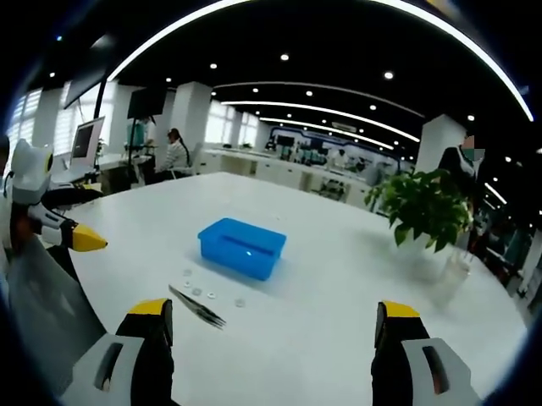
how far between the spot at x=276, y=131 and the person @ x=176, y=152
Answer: Around 3.97 m, point to point.
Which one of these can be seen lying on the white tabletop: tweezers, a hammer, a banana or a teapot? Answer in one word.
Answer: Tweezers
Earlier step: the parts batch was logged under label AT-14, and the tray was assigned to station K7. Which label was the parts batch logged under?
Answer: The parts batch was logged under label AT-14.
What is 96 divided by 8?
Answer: 96 divided by 8 is 12.
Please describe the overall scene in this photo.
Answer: A wide-angle view shows a white table in a large office-like room with a dark ceiling and bright curved strip lights. On the table are a blue plastic container, a metal tool, a few small round pieces and a leafy plant. Yellow-tipped gripper parts reach in from the bottom, and people and desks are visible in the background.
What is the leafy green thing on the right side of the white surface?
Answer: A potted plant
